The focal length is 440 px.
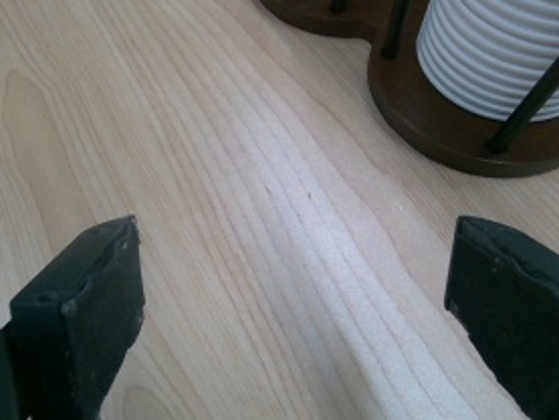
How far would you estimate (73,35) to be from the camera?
0.764 feet

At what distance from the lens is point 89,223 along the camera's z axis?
0.18m

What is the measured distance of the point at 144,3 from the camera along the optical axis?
0.796ft

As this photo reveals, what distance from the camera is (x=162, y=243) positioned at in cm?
17.8

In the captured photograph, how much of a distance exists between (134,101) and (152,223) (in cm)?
6.7

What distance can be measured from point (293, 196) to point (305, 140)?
29mm

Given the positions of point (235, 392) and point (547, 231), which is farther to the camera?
point (547, 231)

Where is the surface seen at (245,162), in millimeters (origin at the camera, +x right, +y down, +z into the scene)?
(-15, -21, 195)

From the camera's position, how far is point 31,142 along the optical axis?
20.2cm

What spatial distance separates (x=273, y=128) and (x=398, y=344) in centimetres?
10.7

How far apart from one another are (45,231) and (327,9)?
16.9cm

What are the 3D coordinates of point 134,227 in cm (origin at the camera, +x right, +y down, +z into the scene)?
(-3.1, 0.4, 9.3)

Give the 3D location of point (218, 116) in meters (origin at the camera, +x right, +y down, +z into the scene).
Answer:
(-0.029, -0.044, 0.207)

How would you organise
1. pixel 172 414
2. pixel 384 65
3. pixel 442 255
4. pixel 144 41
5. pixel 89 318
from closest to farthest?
pixel 89 318, pixel 172 414, pixel 442 255, pixel 384 65, pixel 144 41

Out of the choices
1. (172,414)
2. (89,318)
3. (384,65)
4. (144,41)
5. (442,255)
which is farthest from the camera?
(144,41)

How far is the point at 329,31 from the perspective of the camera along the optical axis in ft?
0.73

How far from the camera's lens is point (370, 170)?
0.629 ft

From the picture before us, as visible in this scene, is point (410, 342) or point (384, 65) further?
point (384, 65)

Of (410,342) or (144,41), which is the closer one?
(410,342)

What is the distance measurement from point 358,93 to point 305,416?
143mm

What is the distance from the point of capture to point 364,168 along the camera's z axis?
192 mm

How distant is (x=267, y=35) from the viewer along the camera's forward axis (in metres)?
0.23
